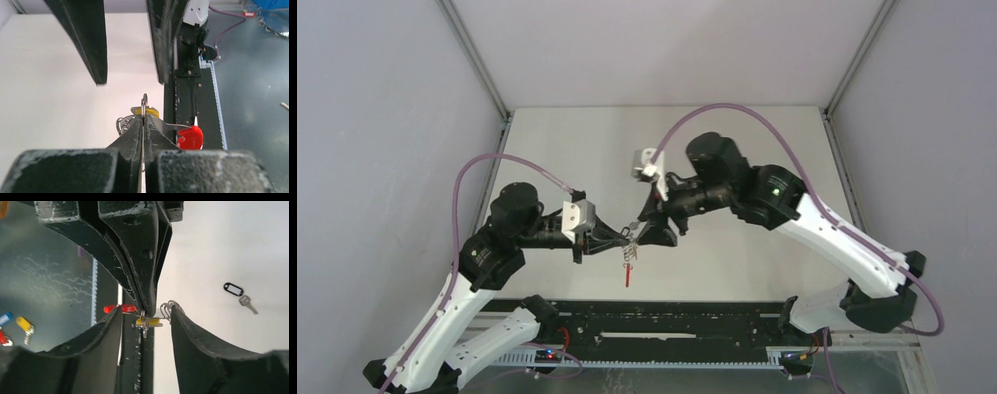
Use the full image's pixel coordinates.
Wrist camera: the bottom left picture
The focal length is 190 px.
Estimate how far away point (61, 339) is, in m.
0.50
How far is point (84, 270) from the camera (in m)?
0.50
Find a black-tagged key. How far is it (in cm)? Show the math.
Location: (234, 290)
Edge pixels: (224, 284), (242, 294)
Size in the image = sqrt((242 - 224)^2 + (294 - 284)^2) = 21 px
Actual size: about 4.9 cm
Depth = focal length * actual size / size in the image = 190 * 4.9 / 21 = 44.3 cm
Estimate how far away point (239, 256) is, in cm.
46.0
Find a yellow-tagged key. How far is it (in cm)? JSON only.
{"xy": [148, 322], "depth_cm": 17.8}
